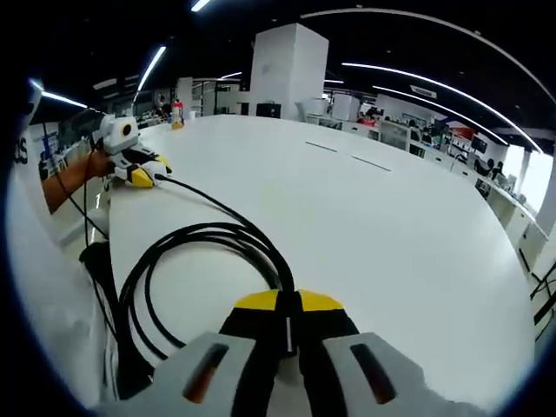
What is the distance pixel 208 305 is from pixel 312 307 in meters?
0.078

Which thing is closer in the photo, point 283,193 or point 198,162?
point 283,193

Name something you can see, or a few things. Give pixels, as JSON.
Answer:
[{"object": "cable", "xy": [205, 237]}]

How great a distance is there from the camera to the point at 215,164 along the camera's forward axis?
350 mm

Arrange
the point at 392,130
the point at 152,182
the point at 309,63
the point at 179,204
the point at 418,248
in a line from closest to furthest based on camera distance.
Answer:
the point at 418,248 → the point at 179,204 → the point at 152,182 → the point at 392,130 → the point at 309,63

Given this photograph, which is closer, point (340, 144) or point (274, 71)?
point (340, 144)

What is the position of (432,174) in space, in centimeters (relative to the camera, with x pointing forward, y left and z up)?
(53.9, -55.6, 14.9)

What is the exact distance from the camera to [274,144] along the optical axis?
0.529 meters

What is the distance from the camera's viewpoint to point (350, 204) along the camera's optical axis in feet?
0.846

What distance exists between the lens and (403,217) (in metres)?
0.243

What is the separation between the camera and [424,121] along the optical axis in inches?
171.71

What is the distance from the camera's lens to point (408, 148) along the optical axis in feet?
5.230

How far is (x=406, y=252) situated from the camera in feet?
0.587

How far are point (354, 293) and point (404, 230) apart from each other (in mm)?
139

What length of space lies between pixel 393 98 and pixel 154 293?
7245mm

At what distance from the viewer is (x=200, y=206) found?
21.9 cm

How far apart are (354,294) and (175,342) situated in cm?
14.1

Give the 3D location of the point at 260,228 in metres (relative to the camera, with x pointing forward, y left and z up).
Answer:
(0.194, 0.030, -0.017)
